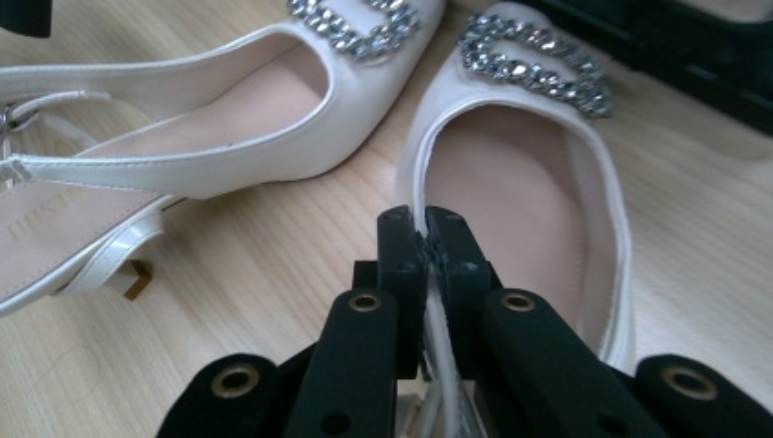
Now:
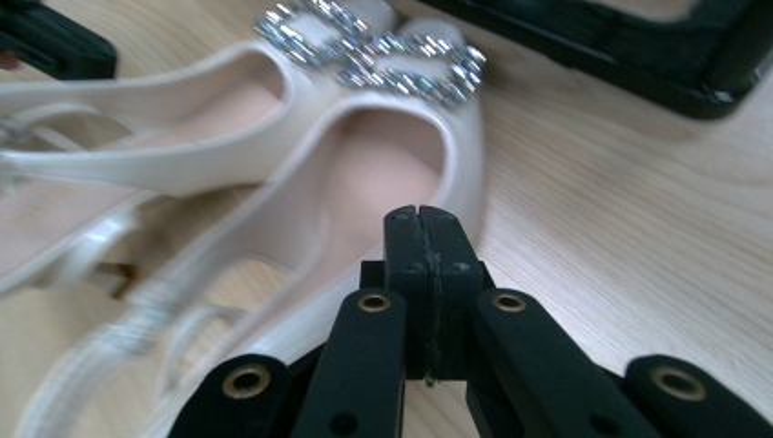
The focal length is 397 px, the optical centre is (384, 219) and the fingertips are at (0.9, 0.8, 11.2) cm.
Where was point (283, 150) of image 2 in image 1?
[322, 148]
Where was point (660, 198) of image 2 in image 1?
[731, 223]
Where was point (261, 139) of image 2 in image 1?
[299, 137]
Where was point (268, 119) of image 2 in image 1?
[308, 115]
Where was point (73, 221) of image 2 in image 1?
[90, 226]
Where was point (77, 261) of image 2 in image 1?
[98, 271]
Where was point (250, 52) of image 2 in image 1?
[279, 32]
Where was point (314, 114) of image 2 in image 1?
[355, 108]
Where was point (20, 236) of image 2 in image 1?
[32, 240]
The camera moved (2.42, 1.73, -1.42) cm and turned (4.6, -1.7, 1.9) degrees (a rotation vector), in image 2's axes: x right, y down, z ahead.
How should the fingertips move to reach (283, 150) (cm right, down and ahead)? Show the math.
In image 1: (322, 148)
Lens distortion: small
Corrected for the turn = (322, 148) rotated by (-4.6, 1.7, -1.9) degrees = (333, 183)
Parallax in x = 333 - 283 = 50 px
Pixels from centre = 333 - 384 = -51 px
Depth = (focal length * move right - pixels from centre * move ahead) / parallax = (397 * 2.42 - (-51) * (-1.42)) / 50 = (960.74 - 72.42) / 50 = 888.32 / 50 = 17.8 cm
Right of the camera = (x - centre x) * depth / focal length = (283 - 384) * 17.8 / 397 = -4.5 cm
Down from the camera = (y - centre y) * depth / focal length = (150 - 219) * 17.8 / 397 = -3.1 cm
From the fingertips = (right, down, depth) - fingertips = (-4.5, -3.1, 17.8) - (0.9, 0.8, 11.2) = (-5.4, -3.9, 6.6) cm
Between the fingers? no
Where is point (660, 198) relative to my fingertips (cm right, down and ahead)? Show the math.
In image 1: (731, 223)
Lens distortion: small
Corrected for the turn = (731, 223) rotated by (-4.6, 1.7, -1.9) degrees = (754, 243)
Parallax in x = 754 - 660 = 94 px
Pixels from centre = 754 - 384 = 370 px
Depth = (focal length * move right - pixels from centre * move ahead) / parallax = (397 * 2.42 - 370 * (-1.42)) / 94 = (960.74 - (-525.4)) / 94 = 1486.14 / 94 = 15.8 cm
Right of the camera: about 11.1 cm
Down from the camera: about -0.9 cm
From the fingertips = (right, down, depth) - fingertips = (11.1, -0.9, 15.8) - (0.9, 0.8, 11.2) = (10.2, -1.7, 4.6) cm
Between the fingers? no
